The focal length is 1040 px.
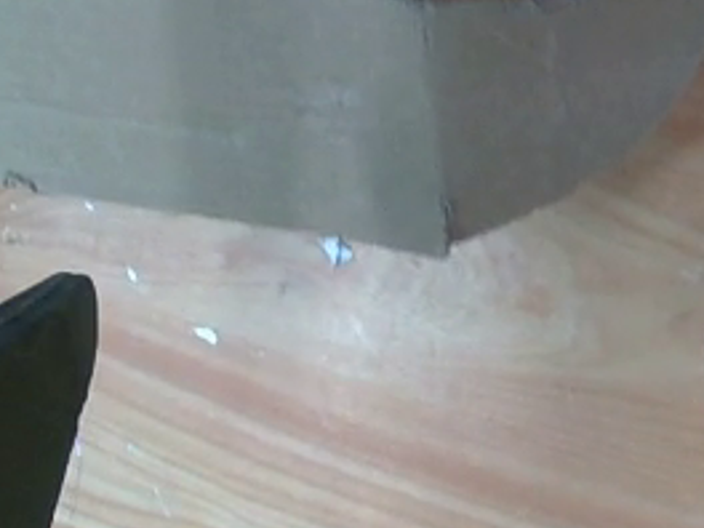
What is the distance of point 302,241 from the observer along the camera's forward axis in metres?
0.255

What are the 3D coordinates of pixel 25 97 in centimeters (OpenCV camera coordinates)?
(-6.8, -3.5, 21.7)

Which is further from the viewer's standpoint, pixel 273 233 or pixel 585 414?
pixel 273 233

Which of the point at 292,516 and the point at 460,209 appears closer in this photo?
the point at 460,209

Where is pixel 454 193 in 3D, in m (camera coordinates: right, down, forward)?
(0.019, -0.013, 0.191)

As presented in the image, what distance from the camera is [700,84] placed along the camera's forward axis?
21.3cm

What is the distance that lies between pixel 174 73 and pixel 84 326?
0.212 feet

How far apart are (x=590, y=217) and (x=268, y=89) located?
81mm

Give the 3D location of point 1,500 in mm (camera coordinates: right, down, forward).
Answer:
(-39, 26, 122)

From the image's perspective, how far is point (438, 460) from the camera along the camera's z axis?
252mm

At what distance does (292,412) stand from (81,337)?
122 millimetres

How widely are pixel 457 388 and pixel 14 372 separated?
0.139m

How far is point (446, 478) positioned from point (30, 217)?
0.131 metres

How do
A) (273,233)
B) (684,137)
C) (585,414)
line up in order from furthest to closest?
1. (273,233)
2. (585,414)
3. (684,137)

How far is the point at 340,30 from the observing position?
175mm

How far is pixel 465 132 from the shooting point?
0.183m

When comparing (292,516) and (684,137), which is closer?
(684,137)

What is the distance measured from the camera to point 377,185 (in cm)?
19.6

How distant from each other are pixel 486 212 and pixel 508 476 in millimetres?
78

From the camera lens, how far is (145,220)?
0.890 feet

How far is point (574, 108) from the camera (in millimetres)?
186

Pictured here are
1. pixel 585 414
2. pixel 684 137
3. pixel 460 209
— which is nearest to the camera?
pixel 460 209

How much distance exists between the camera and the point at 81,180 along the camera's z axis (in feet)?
0.740
